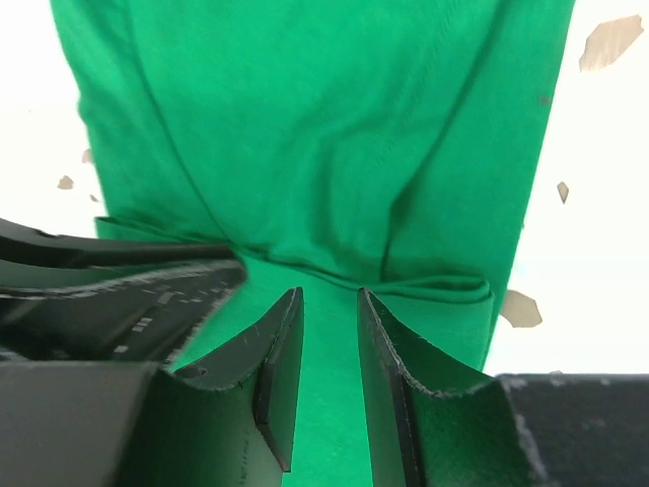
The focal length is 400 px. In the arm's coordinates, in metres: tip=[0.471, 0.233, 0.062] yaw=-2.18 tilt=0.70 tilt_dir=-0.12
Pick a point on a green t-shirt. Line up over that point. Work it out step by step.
Green t-shirt: pixel (352, 141)
Spot straight below the gripper: (360, 268)
Error right in the image: about -0.004 m
Error up in the image: about 0.056 m
Image right, in the arm's axes = (cos(yaw), sin(yaw)) = (cos(-2.18), sin(-2.18)) = (-0.572, -0.820)
Image up, in the arm's axes = (-sin(yaw), cos(yaw)) = (0.820, -0.572)
Move = error right * image right + error up * image up = -0.004 * (-0.572, -0.820) + 0.056 * (0.820, -0.572) = (0.048, -0.029) m
Goal = tip + move = (0.471, 0.233) + (0.048, -0.029) = (0.519, 0.204) m
Distance to move = sqrt(0.048^2 + (-0.029)^2) = 0.056 m
Lined up before moving (within 0.02 m)? 0.056 >= 0.02, so no
